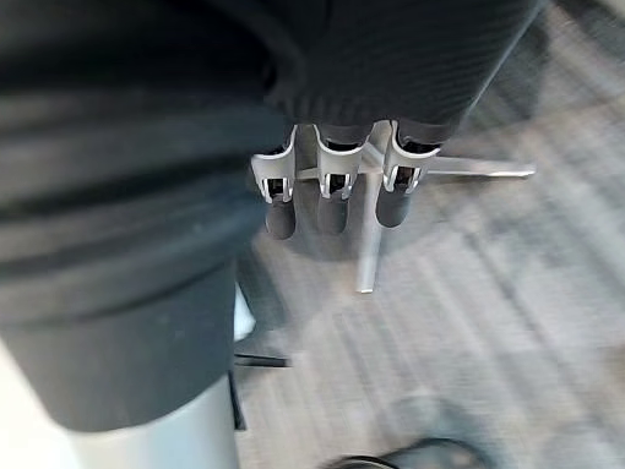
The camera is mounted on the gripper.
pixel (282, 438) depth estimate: 732 millimetres.
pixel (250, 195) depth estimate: 67 millimetres.
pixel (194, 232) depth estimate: 59 millimetres.
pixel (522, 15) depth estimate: 64 millimetres.
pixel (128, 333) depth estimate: 60 millimetres.
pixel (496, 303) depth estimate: 564 millimetres.
